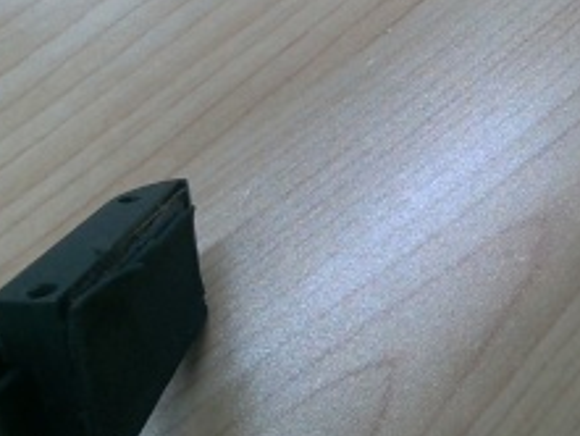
* **the spot at (300, 198) camera distance (centimeters):** 11
* **the spot at (164, 1) camera distance (centimeters):** 14
* **the spot at (255, 211) camera distance (centimeters):** 11
* **the spot at (436, 348) camera distance (centimeters):** 10
* **the spot at (93, 190) camera distance (centimeters):** 12
* **the spot at (6, 266) camera distance (centimeters):** 11
* **Euclidean distance the spot at (164, 1) to the spot at (253, 177) (centimeters):** 5
